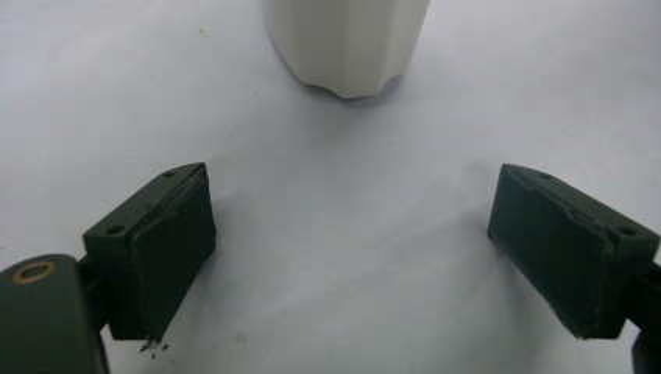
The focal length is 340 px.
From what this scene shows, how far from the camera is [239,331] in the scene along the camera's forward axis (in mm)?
91

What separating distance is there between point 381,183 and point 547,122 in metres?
0.066

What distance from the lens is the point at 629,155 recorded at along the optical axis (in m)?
0.114

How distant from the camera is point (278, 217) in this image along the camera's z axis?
10.4 cm

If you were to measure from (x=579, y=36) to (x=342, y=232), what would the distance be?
0.129 meters

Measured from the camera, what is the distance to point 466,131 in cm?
11.7

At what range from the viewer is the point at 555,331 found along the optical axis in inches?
3.61

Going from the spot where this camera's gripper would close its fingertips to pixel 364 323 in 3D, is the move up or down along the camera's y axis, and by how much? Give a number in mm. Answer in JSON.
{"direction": "down", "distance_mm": 35}

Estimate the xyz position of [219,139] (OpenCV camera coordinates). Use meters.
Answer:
(-0.038, -0.016, 0.114)

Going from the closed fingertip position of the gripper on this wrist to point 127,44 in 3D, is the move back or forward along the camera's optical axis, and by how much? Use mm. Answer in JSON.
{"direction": "forward", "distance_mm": 19}

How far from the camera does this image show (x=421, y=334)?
0.298ft

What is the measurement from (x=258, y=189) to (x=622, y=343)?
106mm

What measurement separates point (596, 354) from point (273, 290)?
86 mm

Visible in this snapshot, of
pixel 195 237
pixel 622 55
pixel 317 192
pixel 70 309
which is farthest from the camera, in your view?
pixel 622 55

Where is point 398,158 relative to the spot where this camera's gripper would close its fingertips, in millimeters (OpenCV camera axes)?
(13, -12, 1)

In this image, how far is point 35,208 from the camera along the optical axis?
10.3 cm

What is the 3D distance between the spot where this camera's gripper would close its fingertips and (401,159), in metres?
0.018

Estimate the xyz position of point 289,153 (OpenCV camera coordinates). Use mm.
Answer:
(-14, -11, 113)

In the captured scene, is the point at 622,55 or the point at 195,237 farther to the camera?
the point at 622,55

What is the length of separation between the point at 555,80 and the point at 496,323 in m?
0.095

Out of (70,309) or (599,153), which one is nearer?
(70,309)

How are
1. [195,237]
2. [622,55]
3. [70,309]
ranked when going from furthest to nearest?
[622,55], [195,237], [70,309]

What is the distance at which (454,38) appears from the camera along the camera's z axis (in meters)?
0.135

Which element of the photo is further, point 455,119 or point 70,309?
point 455,119

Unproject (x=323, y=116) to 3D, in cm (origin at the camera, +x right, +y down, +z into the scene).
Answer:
(-0.3, -2.5, 11.9)

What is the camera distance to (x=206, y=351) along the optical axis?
0.088 meters

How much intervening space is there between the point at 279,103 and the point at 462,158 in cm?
6.6
